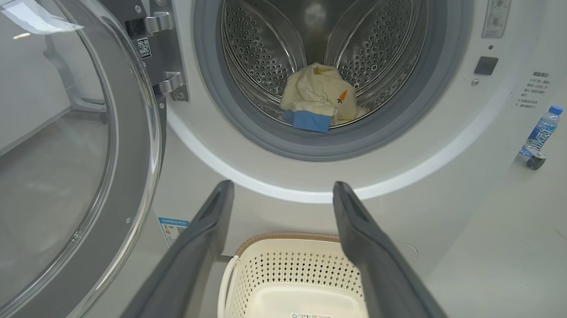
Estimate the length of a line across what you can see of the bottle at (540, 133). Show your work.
Real size ≈ 20.8 cm
Endpoints: (526, 155), (559, 107)
Size in pixels = √((559 − 526)² + (155 − 107)²) = 58 px
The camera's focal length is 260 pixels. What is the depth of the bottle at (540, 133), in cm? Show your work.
Depth = focal length × real size / size in pixels = 260 × 20.8 / 58 = 93.2 cm
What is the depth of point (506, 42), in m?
0.280
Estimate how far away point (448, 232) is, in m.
0.447
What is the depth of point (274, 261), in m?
0.500
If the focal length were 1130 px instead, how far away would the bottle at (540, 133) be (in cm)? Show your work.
Depth = focal length × real size / size in pixels = 1130 × 20.8 / 58 = 405.2 cm
